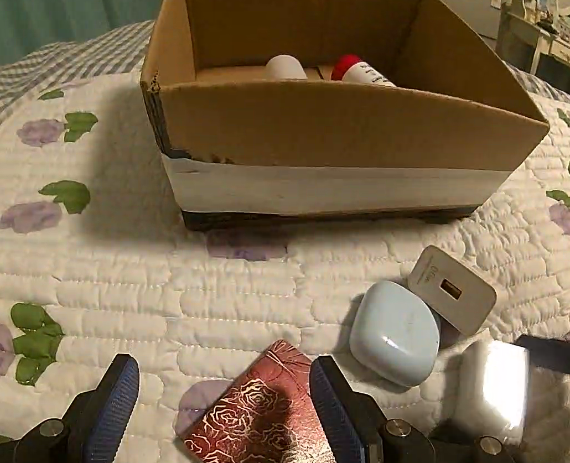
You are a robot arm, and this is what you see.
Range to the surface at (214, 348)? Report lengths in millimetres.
Maybe 145 mm.
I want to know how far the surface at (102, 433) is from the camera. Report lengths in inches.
About 2.6 in from the camera.
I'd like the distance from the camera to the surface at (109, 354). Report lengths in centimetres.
I'd say 13.2 cm.
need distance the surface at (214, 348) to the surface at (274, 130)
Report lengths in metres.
Around 0.099 m.
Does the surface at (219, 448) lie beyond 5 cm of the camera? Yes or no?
yes
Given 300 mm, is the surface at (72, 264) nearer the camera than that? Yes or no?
yes
